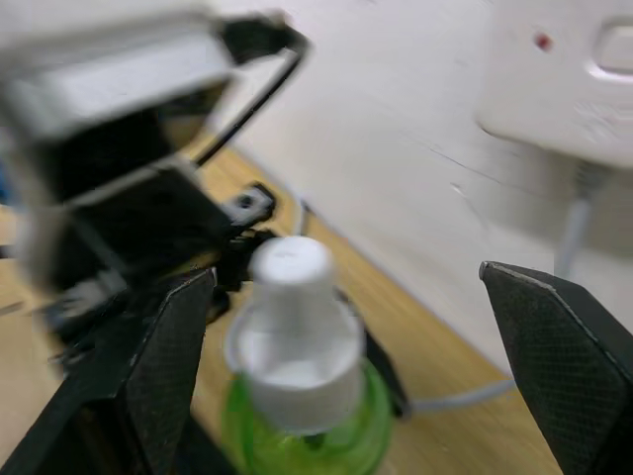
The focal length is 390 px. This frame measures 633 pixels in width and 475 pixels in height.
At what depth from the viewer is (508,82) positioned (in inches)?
5.85

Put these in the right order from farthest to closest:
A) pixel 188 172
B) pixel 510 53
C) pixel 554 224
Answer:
pixel 554 224 > pixel 510 53 > pixel 188 172

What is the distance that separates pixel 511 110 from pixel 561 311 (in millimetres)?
110

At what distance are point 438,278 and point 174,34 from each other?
0.815 ft

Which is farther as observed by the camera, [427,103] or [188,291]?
[427,103]

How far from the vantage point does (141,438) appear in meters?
0.062

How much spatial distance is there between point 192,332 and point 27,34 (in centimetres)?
6.4

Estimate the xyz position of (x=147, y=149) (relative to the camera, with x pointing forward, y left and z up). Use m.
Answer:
(0.101, 0.045, 0.024)

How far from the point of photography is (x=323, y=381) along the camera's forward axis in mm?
102

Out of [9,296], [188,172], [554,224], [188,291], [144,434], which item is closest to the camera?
[144,434]

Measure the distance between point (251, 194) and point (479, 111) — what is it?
0.338 feet

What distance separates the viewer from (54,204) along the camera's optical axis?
0.097 m

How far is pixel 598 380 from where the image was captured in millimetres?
61

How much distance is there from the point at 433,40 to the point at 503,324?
172 millimetres

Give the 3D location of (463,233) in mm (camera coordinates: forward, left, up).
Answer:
(245, -93, 5)

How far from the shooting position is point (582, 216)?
0.175 meters

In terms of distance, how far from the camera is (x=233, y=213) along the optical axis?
12.7 centimetres

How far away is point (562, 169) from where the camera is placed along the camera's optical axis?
0.175 meters

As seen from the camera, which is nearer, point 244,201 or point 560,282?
point 560,282

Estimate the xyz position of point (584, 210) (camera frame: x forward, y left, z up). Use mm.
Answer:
(173, -121, 14)

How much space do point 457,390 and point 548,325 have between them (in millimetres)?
186

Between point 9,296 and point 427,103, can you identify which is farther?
point 9,296

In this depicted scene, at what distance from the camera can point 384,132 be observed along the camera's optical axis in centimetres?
26.6
